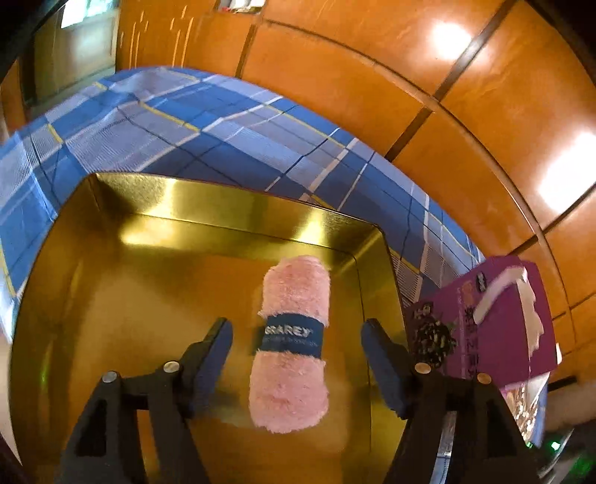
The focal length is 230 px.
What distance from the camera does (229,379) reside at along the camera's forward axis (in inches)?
5.80

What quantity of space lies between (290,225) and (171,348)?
0.466ft

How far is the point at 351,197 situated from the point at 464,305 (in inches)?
7.54

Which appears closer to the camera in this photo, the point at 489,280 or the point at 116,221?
the point at 489,280

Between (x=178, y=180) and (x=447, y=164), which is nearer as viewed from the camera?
(x=178, y=180)

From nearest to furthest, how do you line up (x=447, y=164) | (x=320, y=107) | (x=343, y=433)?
(x=343, y=433) → (x=447, y=164) → (x=320, y=107)

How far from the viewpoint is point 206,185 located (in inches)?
6.34

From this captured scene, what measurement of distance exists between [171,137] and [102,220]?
0.149m

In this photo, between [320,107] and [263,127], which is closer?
[263,127]

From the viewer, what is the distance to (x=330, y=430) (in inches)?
5.72

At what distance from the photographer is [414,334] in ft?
0.625

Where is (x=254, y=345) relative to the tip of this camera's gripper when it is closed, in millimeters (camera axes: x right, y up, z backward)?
(-32, -31, -35)

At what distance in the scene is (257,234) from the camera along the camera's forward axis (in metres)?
0.210

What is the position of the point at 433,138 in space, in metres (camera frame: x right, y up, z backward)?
(0.254, 0.224, -0.323)

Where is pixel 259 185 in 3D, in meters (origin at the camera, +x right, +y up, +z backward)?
(-0.040, 0.081, -0.240)

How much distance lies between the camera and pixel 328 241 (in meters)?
0.218

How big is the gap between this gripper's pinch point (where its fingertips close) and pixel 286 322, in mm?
16

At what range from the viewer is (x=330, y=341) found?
0.605 ft

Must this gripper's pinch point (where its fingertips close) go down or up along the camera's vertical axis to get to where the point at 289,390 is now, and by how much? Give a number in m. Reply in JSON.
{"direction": "down", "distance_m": 0.045}

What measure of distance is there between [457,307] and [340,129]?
36.7 cm

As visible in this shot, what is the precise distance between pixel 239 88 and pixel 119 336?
0.465 metres

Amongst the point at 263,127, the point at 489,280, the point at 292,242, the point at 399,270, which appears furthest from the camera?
the point at 263,127

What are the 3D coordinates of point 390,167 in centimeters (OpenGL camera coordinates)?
(17.3, 16.9, -37.0)

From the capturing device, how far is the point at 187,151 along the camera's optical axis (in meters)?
0.233

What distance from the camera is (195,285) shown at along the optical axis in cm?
17.2

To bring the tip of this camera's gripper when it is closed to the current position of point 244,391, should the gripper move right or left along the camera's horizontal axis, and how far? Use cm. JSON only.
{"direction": "left", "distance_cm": 3.8}

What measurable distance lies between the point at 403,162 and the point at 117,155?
0.480 meters
